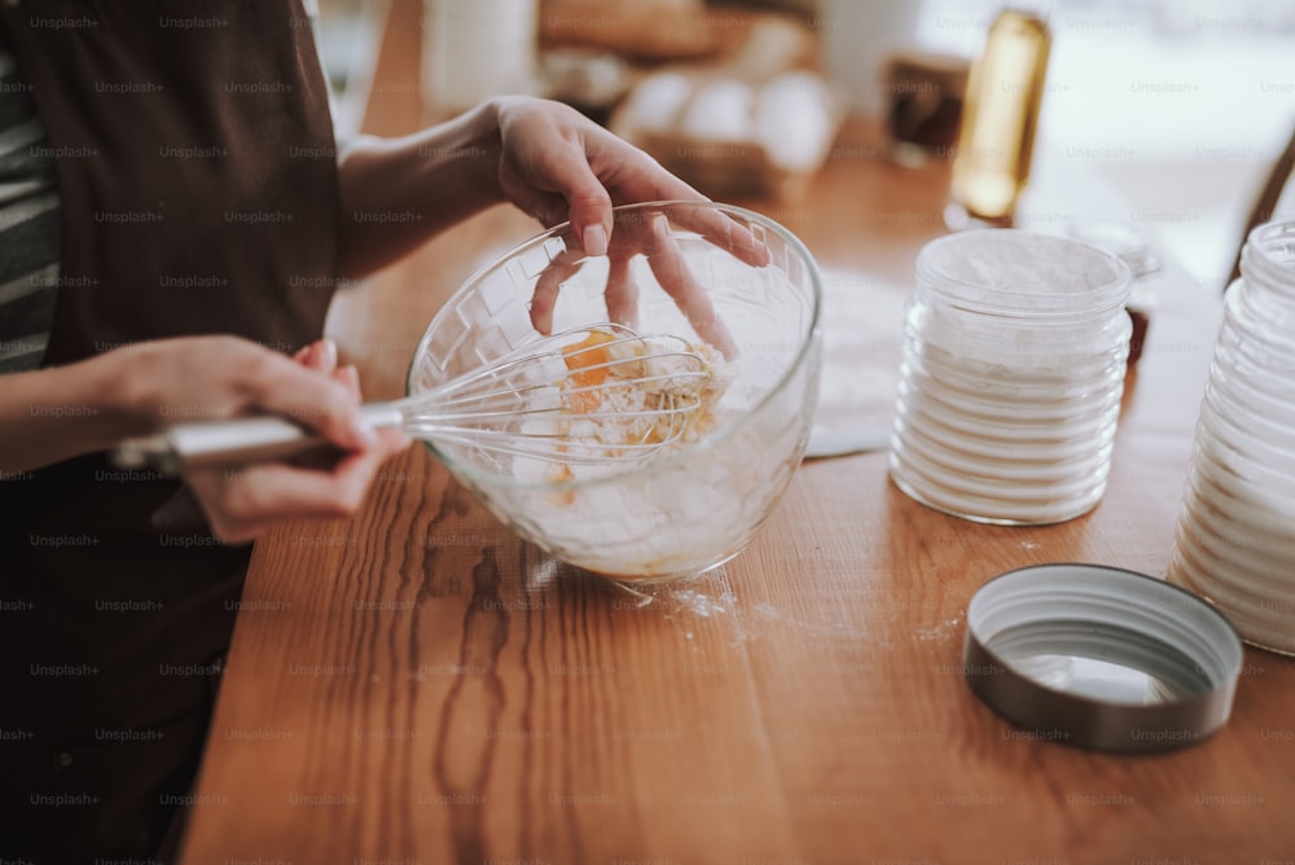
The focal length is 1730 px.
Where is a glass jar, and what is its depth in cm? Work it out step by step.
Location: (1012, 377)
Edges: (988, 522), (1032, 235)
Size in pixels = √((1032 − 988)² + (522 − 235)²) = 290 px
Real size ≈ 12.5 cm
Distance from the camera = focal length × real size ÷ size in pixels = 1730 × 12.5 ÷ 290 = 74.6 cm
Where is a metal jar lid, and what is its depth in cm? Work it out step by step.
Location: (1101, 657)
Edges: (966, 631), (1236, 683)
Size in pixels = √((1236 − 966)² + (683 − 631)²) = 275 px
Real size ≈ 10.5 cm
Distance from the camera = focal length × real size ÷ size in pixels = 1730 × 10.5 ÷ 275 = 66.1 cm
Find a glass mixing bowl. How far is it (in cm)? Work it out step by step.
Location: (718, 311)
Edges: (539, 544), (764, 218)
Size in pixels = √((764 − 539)² + (544 − 218)²) = 396 px
Real size ≈ 16.7 cm
Distance from the camera = focal length × real size ÷ size in pixels = 1730 × 16.7 ÷ 396 = 73.0 cm
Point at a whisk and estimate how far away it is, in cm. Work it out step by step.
Location: (496, 405)
Edges: (113, 457), (714, 385)
Size in pixels = √((714 − 113)² + (457 − 385)²) = 605 px
Real size ≈ 25.2 cm
Distance from the camera = focal length × real size ÷ size in pixels = 1730 × 25.2 ÷ 605 = 72.1 cm
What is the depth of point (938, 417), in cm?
74.9
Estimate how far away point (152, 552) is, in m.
0.821
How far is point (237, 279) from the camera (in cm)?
84.4
